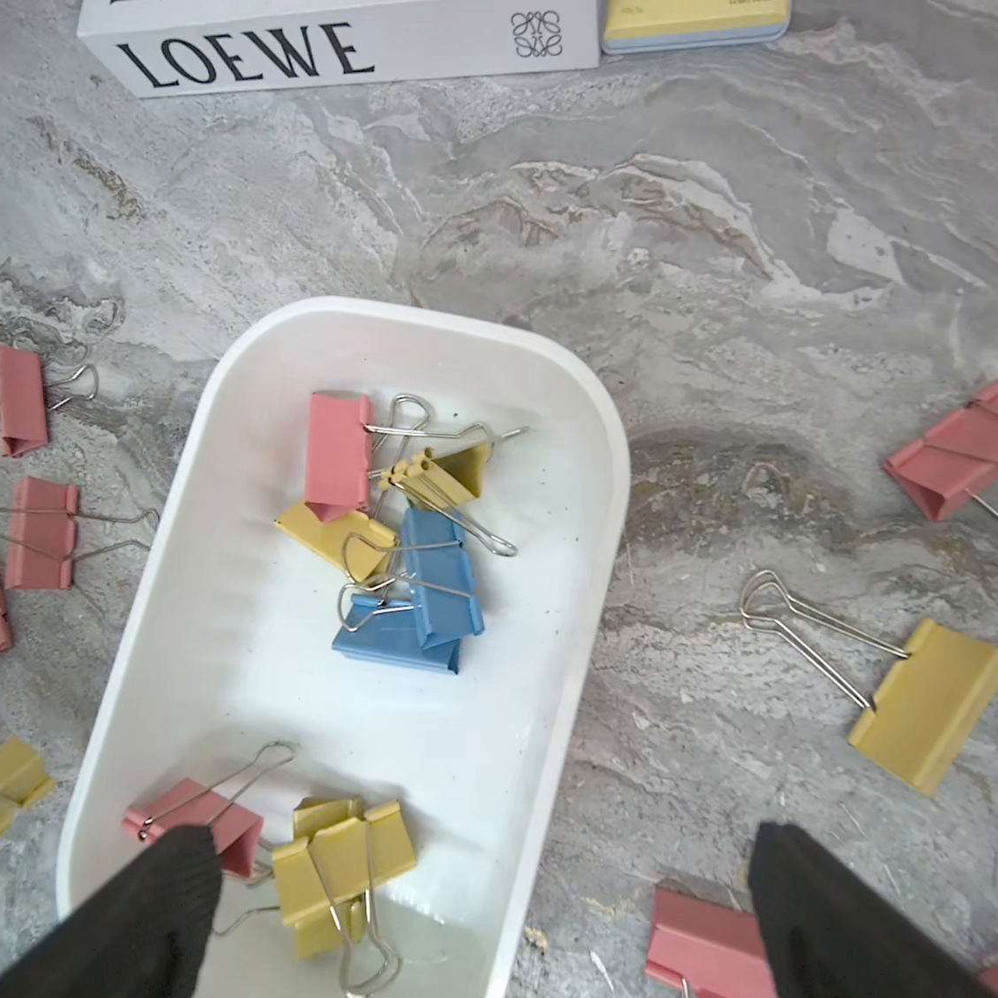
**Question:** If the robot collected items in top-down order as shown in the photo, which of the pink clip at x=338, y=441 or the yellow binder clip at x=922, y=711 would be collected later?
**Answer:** the yellow binder clip

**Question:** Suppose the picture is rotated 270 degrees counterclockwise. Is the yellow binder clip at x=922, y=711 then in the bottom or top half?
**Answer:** bottom

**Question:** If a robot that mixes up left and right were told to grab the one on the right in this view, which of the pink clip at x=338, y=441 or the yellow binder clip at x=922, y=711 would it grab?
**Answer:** the pink clip

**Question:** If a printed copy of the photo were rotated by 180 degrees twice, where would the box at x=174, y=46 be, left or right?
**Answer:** left

